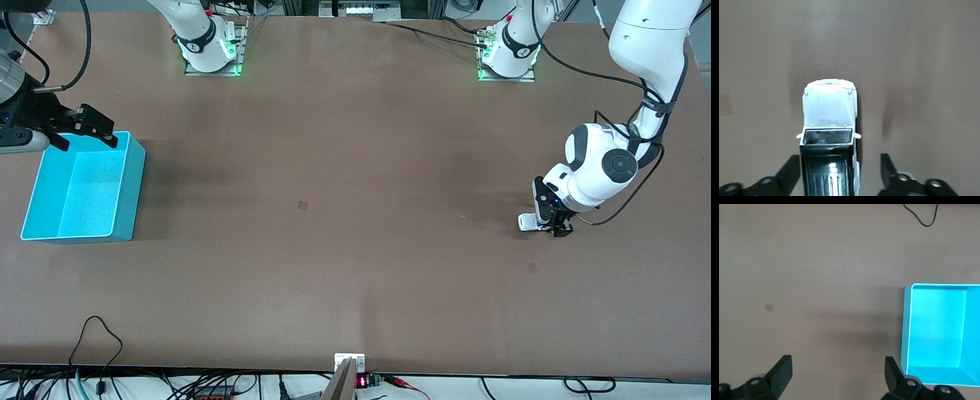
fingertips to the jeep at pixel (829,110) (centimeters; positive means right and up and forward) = -0.8, 5.4, -2.0
